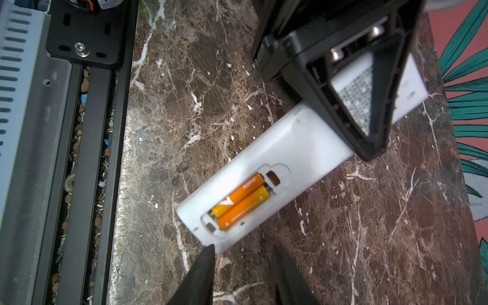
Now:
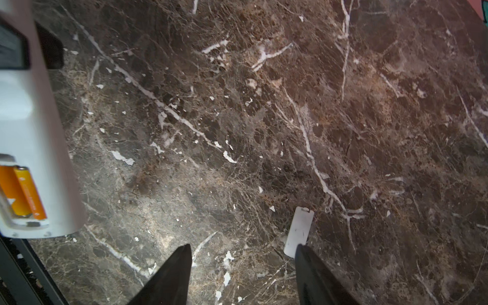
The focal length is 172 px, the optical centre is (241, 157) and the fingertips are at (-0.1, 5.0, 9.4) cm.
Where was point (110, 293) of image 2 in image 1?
[151, 277]
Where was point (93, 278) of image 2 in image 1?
[147, 252]
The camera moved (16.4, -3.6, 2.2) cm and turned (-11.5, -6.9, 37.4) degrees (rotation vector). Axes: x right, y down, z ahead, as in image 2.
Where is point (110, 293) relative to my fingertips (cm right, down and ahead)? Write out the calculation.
Match in image 1: (151, 277)
Lens distortion: small
Without the rotation = (151, 277) rotated by (11.5, 6.9, -37.4) degrees = (250, 249)
Disparity in x = 250 - 110 = 140 px
Pixels from centre = 250 - 241 = 9 px
Depth = (focal length × move right - pixels from centre × move ahead) / disparity = (172 × 16.4 - 9 × 2.2) / 140 = (2820.8 - 19.8) / 140 = 2801 / 140 = 20.0 cm
Right of the camera ≈ -15.5 cm
Down from the camera ≈ 14.9 cm
From the fingertips = (right, down, depth) - fingertips = (-15.5, 14.9, 20.0) - (-0.1, 5.0, 9.4) = (-15.4, 9.9, 10.6) cm
Would the fingertips close on that exact spot? no
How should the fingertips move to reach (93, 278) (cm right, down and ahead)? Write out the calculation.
Match in image 1: (147, 252)
Lens distortion: small
Without the rotation = (147, 252) rotated by (11.5, 6.9, -37.4) degrees = (234, 236)
Disparity in x = 234 - 93 = 141 px
Pixels from centre = 234 - 241 = -7 px
Depth = (focal length × move right - pixels from centre × move ahead) / disparity = (172 × 16.4 - (-7) × 2.2) / 141 = (2820.8 - (-15.4)) / 141 = 2836.2 / 141 = 20.1 cm
Right of the camera ≈ -17.5 cm
Down from the camera ≈ 13.3 cm
From the fingertips = (right, down, depth) - fingertips = (-17.5, 13.3, 20.1) - (-0.1, 5.0, 9.4) = (-17.4, 8.3, 10.7) cm
Would the fingertips close on that exact spot? no
